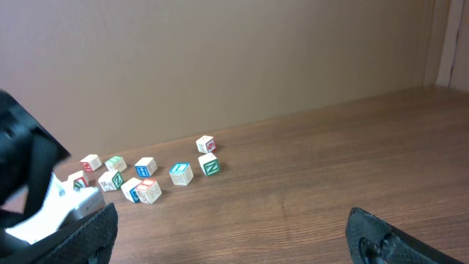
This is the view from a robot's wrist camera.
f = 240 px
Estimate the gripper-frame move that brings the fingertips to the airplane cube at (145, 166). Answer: left 181 mm, down 196 mm, forward 341 mm
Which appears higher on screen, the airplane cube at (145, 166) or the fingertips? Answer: the airplane cube at (145, 166)
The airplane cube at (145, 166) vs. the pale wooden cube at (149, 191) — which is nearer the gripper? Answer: pale wooden cube
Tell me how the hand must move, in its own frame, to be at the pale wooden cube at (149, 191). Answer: left 146 mm, down 194 mm, forward 259 mm
